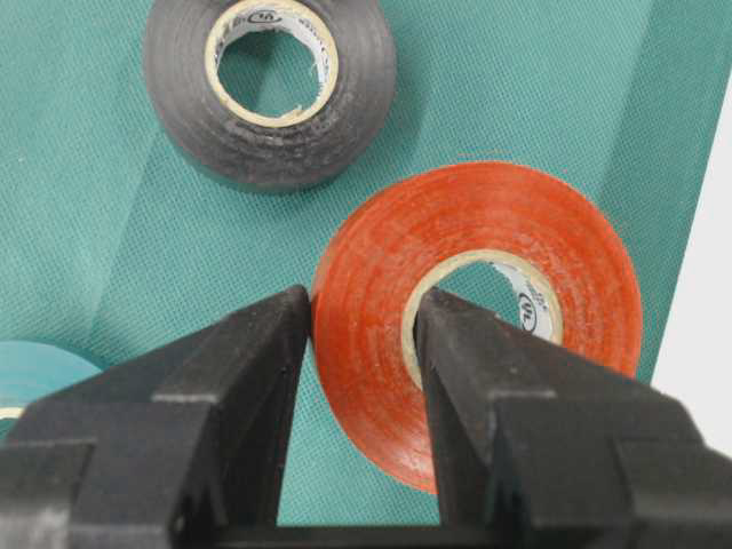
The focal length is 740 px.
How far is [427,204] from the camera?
0.506 ft

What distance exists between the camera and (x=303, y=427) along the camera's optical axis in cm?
22.4

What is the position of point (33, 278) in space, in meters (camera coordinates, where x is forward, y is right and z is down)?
(0.211, -0.093, -0.002)

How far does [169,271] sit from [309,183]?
49mm

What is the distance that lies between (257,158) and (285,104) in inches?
1.13

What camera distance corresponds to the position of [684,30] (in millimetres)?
252

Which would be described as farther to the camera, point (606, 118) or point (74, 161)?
point (606, 118)

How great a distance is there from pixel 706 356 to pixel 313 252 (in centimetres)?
13.6

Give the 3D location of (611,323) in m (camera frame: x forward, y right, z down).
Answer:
(0.161, 0.054, 0.008)

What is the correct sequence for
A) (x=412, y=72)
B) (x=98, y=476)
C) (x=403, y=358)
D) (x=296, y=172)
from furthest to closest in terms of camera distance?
1. (x=412, y=72)
2. (x=296, y=172)
3. (x=403, y=358)
4. (x=98, y=476)

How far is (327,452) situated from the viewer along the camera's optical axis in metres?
0.226

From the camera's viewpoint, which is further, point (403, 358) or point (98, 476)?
point (403, 358)

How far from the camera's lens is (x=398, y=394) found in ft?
0.518

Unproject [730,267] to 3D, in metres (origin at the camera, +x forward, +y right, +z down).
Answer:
(0.252, 0.125, -0.006)

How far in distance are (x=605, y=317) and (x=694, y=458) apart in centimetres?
8.9

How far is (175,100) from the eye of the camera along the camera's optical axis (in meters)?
0.202

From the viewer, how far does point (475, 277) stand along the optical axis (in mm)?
236

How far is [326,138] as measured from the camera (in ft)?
0.687

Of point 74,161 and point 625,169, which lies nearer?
point 74,161

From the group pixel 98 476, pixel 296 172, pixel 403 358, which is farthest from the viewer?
pixel 296 172

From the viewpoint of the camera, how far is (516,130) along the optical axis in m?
0.240

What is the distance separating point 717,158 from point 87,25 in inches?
8.10

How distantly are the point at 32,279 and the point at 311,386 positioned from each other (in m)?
0.086
